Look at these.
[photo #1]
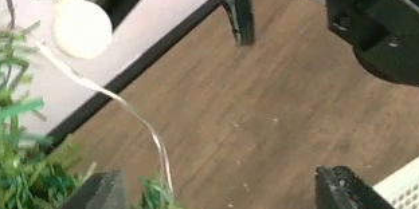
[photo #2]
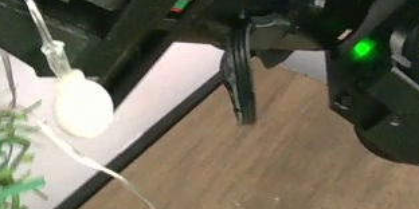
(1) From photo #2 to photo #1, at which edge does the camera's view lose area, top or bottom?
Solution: top
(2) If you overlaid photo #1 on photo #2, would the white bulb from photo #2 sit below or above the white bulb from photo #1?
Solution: below
